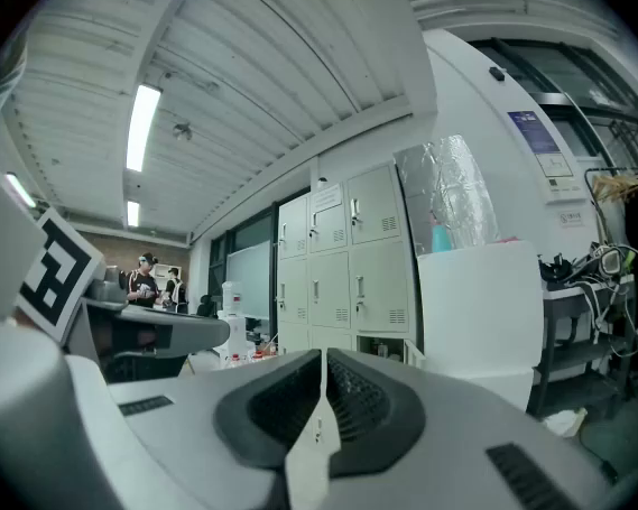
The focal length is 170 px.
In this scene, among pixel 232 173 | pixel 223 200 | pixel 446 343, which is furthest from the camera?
pixel 223 200

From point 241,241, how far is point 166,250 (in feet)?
7.79

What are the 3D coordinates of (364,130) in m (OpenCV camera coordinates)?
(0.448, -1.246, 1.452)

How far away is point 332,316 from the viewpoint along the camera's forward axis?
0.89 m

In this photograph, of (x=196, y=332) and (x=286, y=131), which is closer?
(x=196, y=332)

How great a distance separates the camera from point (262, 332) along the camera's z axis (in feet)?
8.00

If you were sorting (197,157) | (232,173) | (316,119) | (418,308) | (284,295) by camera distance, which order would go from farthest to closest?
(232,173) > (197,157) > (316,119) > (284,295) > (418,308)

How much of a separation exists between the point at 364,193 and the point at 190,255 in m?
4.82

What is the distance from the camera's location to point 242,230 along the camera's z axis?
3.27 metres

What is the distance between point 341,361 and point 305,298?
968 millimetres

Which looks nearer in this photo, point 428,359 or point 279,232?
point 428,359

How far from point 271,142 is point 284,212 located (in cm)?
119.5

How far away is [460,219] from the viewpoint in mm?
647

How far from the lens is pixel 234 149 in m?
1.82

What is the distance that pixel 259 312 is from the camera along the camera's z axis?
2.50 metres

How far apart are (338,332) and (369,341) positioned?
0.30 m

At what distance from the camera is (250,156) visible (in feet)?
6.49

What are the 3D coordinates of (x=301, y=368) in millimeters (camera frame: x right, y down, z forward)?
(-10, 62, 81)

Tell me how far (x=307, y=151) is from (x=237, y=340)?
2.50 meters

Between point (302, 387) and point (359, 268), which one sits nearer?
point (302, 387)

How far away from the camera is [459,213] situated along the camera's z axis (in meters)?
0.65

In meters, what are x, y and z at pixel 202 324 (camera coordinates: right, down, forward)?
(-0.103, 0.060, 0.125)

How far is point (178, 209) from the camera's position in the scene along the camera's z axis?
112.14 inches
